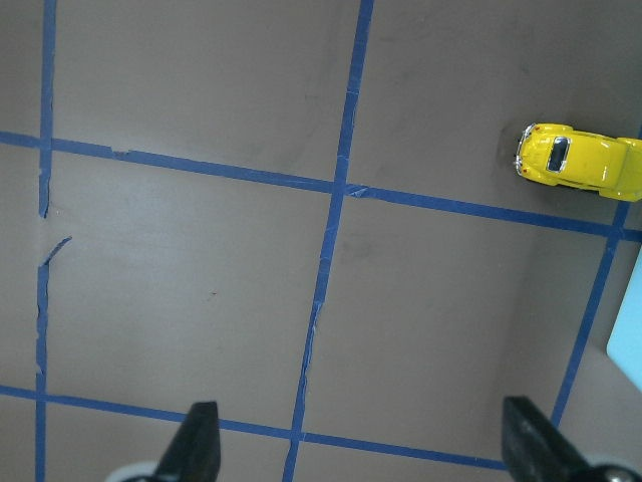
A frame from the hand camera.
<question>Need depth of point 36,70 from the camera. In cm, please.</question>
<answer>37.3 centimeters.</answer>
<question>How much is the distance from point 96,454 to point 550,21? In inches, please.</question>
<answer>22.1 inches.</answer>
